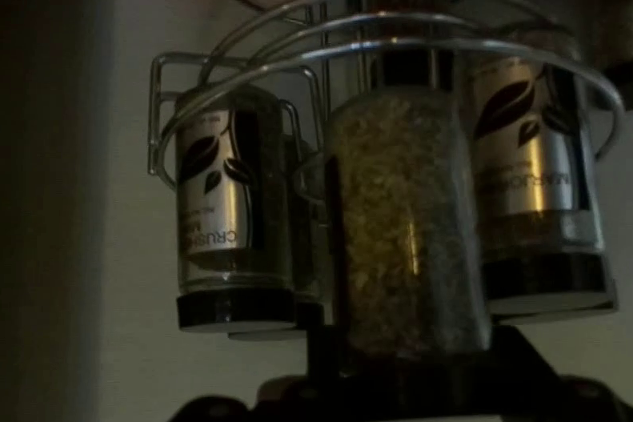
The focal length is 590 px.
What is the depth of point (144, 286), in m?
0.308
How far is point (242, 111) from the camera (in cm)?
21.4
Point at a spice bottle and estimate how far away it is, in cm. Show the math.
Location: (232, 189)
Endpoints: (177, 212), (287, 206)
Apparent span = sqrt((287 - 177)**2 + (212 - 206)**2) = 110 px
True span ~ 4.0 cm
Depth = focal length * true span / apparent span = 590 * 4.0 / 110 = 21.5 cm
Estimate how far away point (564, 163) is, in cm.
18.1
